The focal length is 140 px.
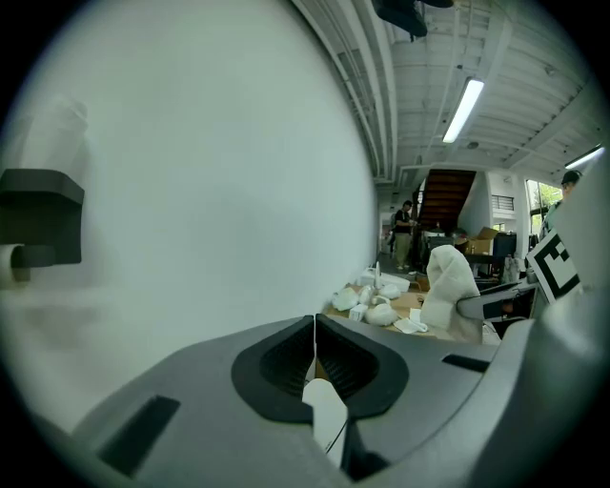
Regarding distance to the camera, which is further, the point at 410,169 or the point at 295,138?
the point at 410,169

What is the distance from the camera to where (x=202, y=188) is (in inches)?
8.75

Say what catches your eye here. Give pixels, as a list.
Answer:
- cloth [448, 290]

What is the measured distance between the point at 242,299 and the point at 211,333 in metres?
0.10

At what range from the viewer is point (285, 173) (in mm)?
426

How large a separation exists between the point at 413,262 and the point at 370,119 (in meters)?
3.47

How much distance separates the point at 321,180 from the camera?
0.66m

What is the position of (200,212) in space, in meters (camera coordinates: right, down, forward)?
(-0.197, -0.057, 0.225)

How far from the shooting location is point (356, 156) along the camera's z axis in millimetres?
1403

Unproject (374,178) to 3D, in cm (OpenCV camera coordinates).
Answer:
(153.3, -151.6, 304.7)

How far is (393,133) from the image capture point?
151.1 centimetres

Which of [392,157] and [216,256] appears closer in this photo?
[216,256]

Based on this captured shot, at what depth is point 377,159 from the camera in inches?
87.56

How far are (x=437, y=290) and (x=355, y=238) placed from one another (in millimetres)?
1210

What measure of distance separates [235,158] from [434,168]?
3.74 m

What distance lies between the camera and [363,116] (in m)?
1.27

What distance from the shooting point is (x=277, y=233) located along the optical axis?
0.42 metres

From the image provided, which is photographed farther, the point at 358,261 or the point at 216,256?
the point at 358,261
